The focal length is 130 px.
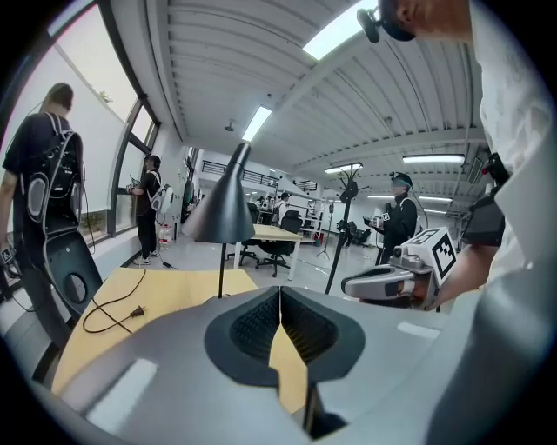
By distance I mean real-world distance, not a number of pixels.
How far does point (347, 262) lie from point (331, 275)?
2359mm

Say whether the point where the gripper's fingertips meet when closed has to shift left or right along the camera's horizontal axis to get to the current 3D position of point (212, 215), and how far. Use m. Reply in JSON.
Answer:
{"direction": "left", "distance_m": 0.115}

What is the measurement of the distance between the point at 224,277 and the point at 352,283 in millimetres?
541

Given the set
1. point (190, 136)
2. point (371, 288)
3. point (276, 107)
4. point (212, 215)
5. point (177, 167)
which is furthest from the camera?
point (190, 136)

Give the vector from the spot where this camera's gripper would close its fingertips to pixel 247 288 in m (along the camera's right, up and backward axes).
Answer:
(-0.128, -0.219, -0.393)

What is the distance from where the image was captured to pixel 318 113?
5.862 feet

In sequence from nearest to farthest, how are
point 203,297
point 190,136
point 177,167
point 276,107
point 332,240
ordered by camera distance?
point 203,297 → point 276,107 → point 177,167 → point 190,136 → point 332,240

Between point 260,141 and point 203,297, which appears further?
point 260,141

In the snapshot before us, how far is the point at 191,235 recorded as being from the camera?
0.182m

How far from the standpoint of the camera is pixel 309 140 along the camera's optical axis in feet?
8.877

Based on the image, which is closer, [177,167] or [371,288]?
[371,288]

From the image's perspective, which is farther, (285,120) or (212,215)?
(285,120)

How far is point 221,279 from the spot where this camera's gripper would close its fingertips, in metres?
0.335

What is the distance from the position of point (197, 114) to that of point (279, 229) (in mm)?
2965

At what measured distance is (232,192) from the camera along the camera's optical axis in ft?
0.831

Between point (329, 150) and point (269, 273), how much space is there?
3187 mm

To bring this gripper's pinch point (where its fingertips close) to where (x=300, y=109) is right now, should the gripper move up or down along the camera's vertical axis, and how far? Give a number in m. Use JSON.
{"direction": "up", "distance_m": 1.987}

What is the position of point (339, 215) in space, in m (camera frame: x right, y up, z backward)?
(2.477, 0.291, -4.825)

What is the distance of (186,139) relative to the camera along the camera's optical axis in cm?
286.4

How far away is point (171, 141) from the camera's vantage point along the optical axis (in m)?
2.125

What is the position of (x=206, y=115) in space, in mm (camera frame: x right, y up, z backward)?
(-1446, 2253, -2060)

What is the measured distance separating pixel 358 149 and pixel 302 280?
297.6 cm

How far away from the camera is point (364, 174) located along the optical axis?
3.702 m

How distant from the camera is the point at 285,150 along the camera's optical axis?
3.458 metres

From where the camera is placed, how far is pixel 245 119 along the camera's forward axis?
2.212 meters

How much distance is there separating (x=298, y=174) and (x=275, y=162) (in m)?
0.955

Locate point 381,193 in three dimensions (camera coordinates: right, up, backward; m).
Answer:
(4.128, 1.184, -4.274)
